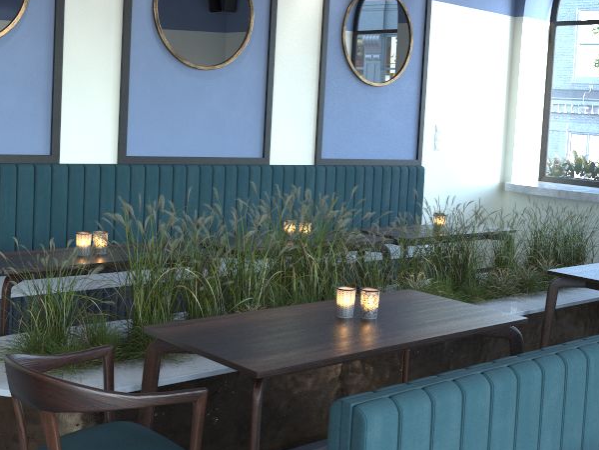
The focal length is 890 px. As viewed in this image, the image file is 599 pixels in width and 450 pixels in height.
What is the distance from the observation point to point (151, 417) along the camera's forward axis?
338cm

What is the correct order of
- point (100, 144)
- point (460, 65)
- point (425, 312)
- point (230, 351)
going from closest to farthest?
point (230, 351), point (425, 312), point (100, 144), point (460, 65)

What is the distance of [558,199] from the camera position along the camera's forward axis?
8.52 m

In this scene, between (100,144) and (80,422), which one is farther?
(100,144)

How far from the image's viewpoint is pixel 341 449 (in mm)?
1961

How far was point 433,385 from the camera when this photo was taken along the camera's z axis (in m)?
2.09

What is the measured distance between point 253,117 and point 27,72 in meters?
1.78

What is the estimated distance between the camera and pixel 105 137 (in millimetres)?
6126

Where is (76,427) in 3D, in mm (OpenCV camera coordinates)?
(-846, 770, 3520)

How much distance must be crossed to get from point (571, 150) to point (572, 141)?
94 millimetres

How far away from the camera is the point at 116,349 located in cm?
379

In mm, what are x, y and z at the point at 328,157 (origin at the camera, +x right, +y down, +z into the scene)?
(249, -567, 7439)

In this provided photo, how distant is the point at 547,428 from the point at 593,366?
25 centimetres

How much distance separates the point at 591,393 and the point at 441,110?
6014 millimetres

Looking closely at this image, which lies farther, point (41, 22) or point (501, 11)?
point (501, 11)

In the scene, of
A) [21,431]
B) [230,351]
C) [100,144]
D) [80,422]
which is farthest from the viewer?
[100,144]

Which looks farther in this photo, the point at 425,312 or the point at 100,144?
the point at 100,144

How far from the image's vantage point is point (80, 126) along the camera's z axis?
6.00 m

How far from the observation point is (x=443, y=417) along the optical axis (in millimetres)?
2068

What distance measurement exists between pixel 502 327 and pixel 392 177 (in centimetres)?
431

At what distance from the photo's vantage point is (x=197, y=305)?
13.9 ft

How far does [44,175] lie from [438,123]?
12.7 feet

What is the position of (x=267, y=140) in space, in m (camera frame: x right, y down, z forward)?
(-0.25, -0.66, 6.97)
